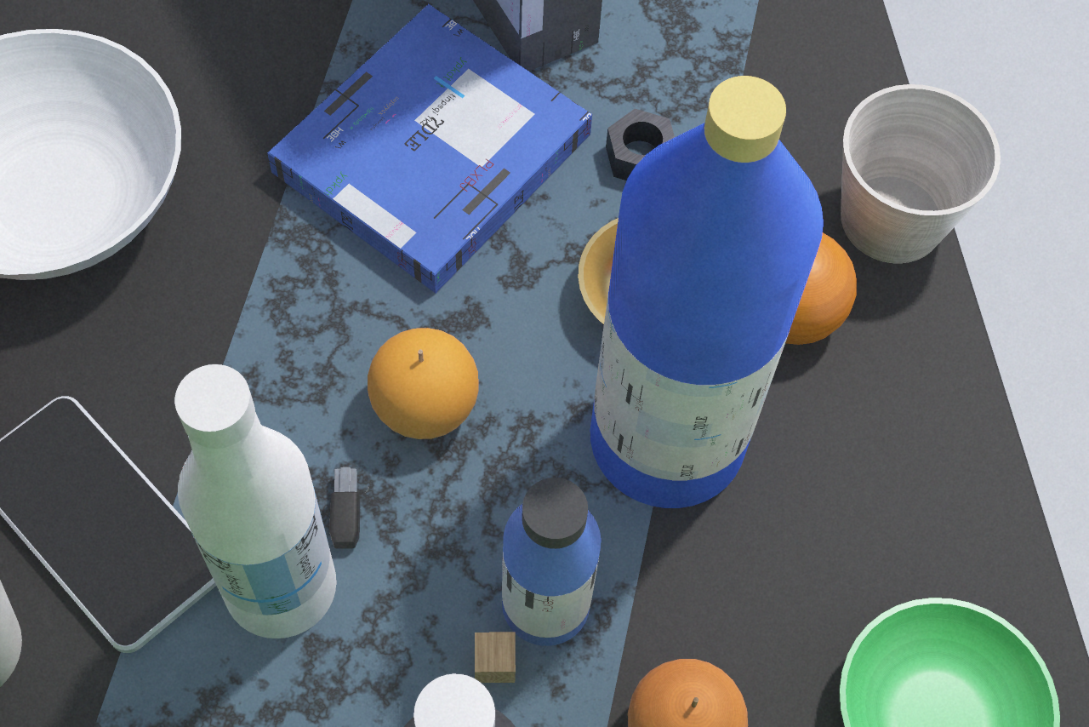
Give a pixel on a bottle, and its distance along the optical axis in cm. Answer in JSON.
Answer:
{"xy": [252, 508], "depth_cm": 70.0}

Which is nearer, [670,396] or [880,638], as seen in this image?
[670,396]

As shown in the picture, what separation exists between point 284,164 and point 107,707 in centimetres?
32.7

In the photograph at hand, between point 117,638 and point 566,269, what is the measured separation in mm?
328

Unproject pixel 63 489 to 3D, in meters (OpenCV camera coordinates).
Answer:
(-0.260, 0.068, 0.863)

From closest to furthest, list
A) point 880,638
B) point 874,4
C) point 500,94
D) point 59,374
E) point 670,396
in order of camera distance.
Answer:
point 670,396 < point 880,638 < point 59,374 < point 500,94 < point 874,4

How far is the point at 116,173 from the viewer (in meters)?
0.960

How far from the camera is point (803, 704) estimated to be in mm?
832

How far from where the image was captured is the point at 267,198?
961 millimetres

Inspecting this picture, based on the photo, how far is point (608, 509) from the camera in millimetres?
877

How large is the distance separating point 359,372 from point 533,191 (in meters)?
0.156

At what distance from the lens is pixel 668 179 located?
2.161ft

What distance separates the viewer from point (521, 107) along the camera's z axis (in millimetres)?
967

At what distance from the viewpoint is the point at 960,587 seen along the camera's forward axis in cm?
86.3

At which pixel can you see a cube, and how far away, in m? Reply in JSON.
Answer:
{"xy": [494, 657], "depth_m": 0.816}

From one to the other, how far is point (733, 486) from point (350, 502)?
0.691 feet

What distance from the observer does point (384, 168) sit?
0.945 metres

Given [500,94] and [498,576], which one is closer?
[498,576]

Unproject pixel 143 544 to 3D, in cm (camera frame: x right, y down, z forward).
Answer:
(-21.3, 9.6, 85.1)
